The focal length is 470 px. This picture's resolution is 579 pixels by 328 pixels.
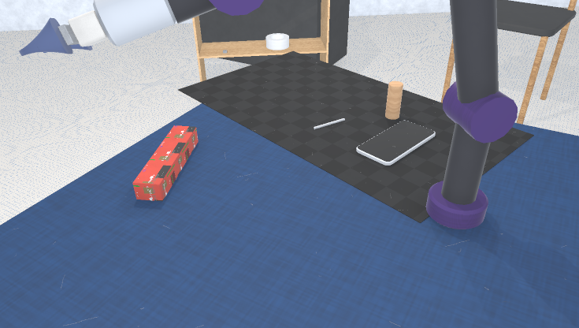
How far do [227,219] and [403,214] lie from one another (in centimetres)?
27.2

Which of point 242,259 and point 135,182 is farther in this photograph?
point 135,182

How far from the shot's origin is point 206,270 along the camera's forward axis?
0.623 metres

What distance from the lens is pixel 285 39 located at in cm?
228.8

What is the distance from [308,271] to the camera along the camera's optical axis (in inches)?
24.38

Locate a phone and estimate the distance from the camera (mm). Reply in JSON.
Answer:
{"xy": [395, 142], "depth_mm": 883}

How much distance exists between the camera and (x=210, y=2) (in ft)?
1.508

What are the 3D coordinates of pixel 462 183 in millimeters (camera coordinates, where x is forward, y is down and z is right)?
(659, 27, 243)

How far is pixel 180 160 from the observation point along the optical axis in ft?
2.701

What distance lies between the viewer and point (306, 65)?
1244mm

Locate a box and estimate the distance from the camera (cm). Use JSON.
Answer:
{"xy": [165, 164], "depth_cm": 78.3}

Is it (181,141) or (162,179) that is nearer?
(162,179)

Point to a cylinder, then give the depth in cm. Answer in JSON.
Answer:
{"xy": [394, 100], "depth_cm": 95.4}

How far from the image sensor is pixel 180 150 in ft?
2.697

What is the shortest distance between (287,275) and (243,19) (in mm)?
2455

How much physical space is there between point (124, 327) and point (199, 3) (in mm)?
378

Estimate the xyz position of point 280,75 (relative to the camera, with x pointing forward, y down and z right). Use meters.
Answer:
(1.192, -0.226, -0.022)

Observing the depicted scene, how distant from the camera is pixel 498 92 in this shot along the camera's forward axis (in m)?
0.588

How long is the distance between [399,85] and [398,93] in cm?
1.6

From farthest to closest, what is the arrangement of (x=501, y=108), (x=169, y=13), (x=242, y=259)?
(x=242, y=259), (x=501, y=108), (x=169, y=13)
